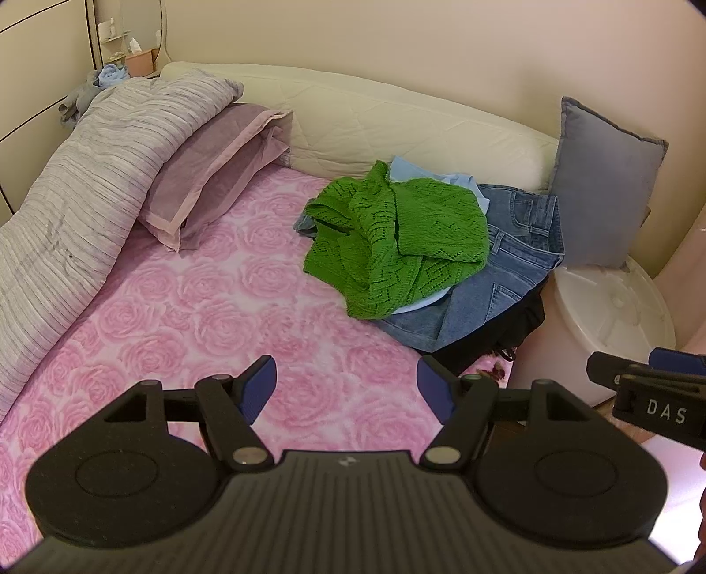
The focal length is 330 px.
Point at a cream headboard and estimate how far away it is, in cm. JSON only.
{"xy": [397, 127], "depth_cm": 72.5}
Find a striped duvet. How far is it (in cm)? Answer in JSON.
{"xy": [88, 176], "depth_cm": 58.3}
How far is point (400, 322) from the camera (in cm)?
55.3
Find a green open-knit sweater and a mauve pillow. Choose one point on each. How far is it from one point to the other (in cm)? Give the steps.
Green open-knit sweater: at (397, 242), depth ≈ 55.4 cm
Mauve pillow: at (212, 167), depth ≈ 68.4 cm
Offset across the image ≈ 44.0 cm
Depth offset = 68.4 − 55.4 = 13.0 cm
Straight-line distance = √(offset across the image² + depth offset²) = √(44.0² + 13.0²) = 45.9 cm
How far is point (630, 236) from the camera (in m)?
0.631
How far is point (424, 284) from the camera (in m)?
0.536
